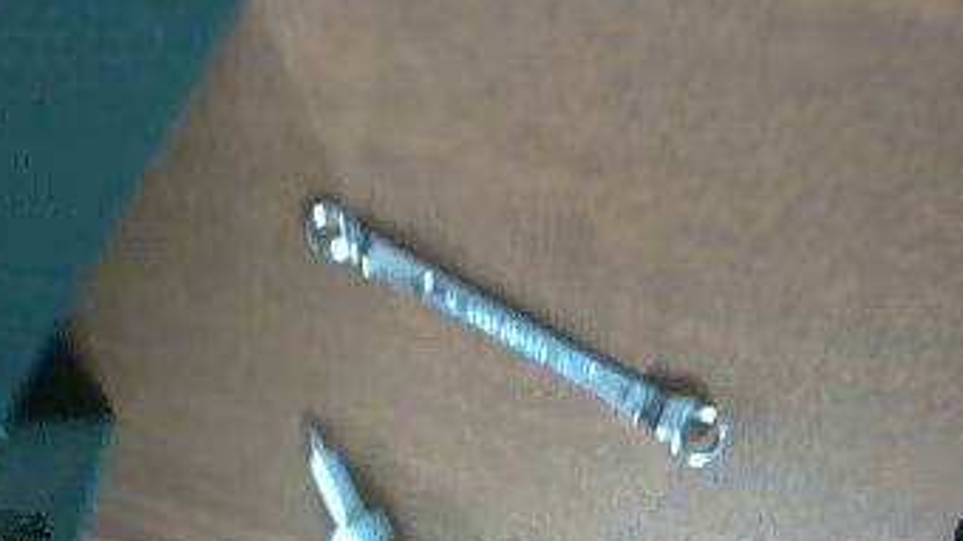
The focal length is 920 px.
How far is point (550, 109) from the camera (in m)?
0.347
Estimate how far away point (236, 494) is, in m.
0.327
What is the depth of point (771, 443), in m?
0.330
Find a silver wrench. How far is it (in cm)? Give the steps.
Position in the image: (686, 423)
Edge pixels: (310, 213), (721, 446)
Size in pixels = √((721 − 310)² + (446 − 213)²) = 472 px
Physical size ≈ 17.2 cm
Distance = focal length × physical size ÷ size in pixels = 920 × 17.2 ÷ 472 = 33.5 cm
